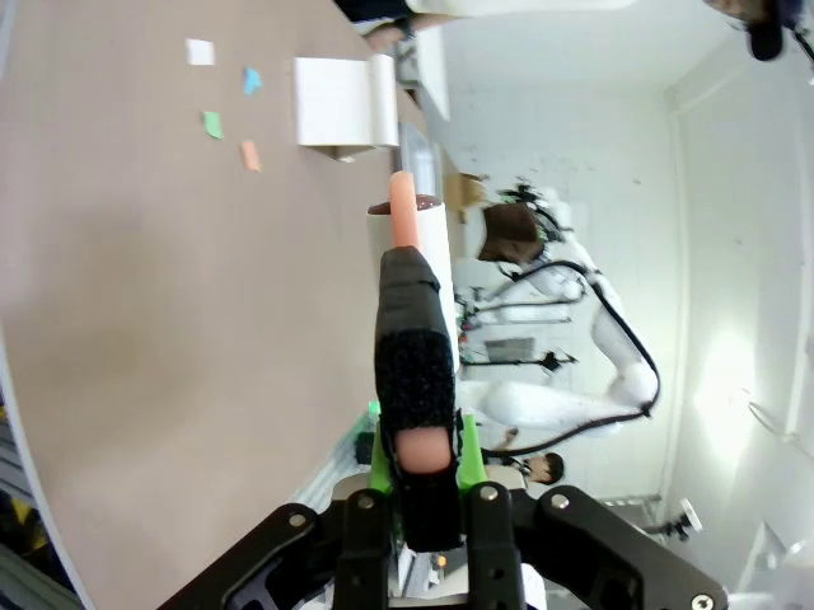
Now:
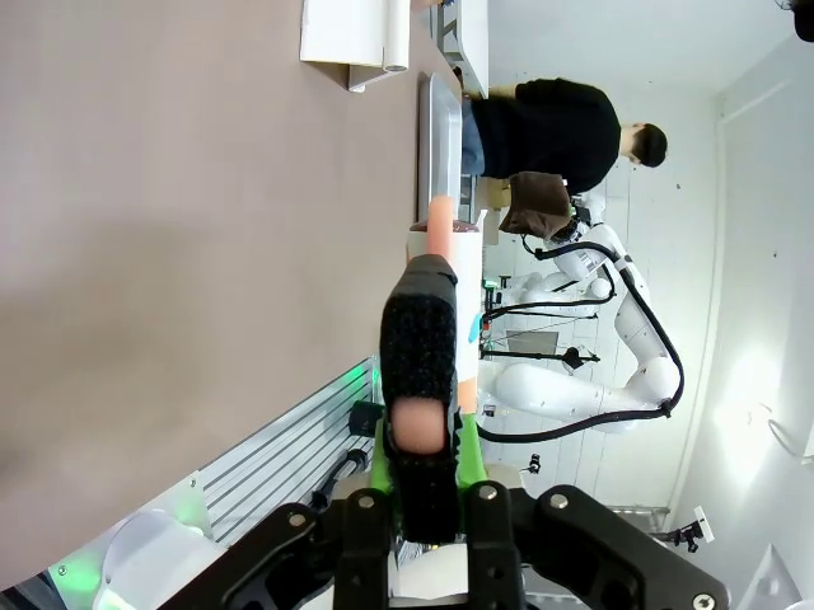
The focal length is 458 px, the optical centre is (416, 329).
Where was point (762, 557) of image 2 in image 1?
[756, 534]
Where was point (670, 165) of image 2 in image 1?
[628, 162]
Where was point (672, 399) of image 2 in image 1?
[652, 402]
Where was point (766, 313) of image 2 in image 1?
[735, 299]
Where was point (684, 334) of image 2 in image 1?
[657, 327]
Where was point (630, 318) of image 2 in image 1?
[604, 328]
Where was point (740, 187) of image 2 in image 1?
[699, 179]
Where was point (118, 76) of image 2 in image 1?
[161, 205]
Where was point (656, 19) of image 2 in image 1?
[605, 24]
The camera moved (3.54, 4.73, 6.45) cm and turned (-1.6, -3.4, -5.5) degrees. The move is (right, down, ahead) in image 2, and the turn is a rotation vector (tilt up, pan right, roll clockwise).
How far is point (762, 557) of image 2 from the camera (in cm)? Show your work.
Same point in image 1: (756, 534)
Lens distortion: too large to triangulate
Depth ≈ 200.4 cm
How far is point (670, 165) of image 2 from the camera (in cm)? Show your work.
Same point in image 1: (628, 162)
Lens distortion: too large to triangulate
Depth ≈ 351.5 cm
